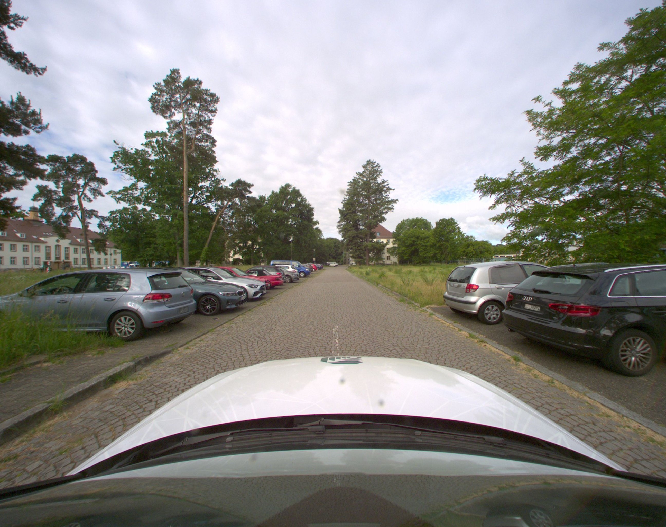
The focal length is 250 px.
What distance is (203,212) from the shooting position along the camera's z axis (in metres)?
50.3

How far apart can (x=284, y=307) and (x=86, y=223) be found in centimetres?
6086

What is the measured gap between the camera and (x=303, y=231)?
78.5m

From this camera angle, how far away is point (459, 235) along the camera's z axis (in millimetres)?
55724

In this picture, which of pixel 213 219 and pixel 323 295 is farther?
pixel 213 219

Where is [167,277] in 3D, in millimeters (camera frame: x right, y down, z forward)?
(-4273, 379, 6250)

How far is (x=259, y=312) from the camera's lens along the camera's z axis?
26.8ft

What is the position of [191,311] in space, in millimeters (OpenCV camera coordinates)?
(-3595, 1202, 6116)

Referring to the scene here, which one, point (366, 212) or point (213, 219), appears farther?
point (366, 212)

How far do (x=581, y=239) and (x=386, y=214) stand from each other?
199 ft

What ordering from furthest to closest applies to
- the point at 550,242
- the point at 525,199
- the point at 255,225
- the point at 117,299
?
the point at 255,225 > the point at 525,199 > the point at 550,242 > the point at 117,299

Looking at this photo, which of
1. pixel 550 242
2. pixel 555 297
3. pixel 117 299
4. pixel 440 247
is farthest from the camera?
pixel 440 247

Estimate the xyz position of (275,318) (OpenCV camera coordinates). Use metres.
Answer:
(-1.76, 1.55, 6.99)

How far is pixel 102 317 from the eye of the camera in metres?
5.07

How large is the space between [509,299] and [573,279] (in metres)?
1.06

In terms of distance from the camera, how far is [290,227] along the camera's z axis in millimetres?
75425

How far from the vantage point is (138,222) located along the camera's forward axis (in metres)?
64.4

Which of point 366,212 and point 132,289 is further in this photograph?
point 366,212

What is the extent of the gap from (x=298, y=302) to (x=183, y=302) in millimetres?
4298

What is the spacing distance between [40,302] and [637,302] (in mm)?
9008

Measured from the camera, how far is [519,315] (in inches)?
165

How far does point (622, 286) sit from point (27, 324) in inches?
358

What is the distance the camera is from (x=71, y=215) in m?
45.0
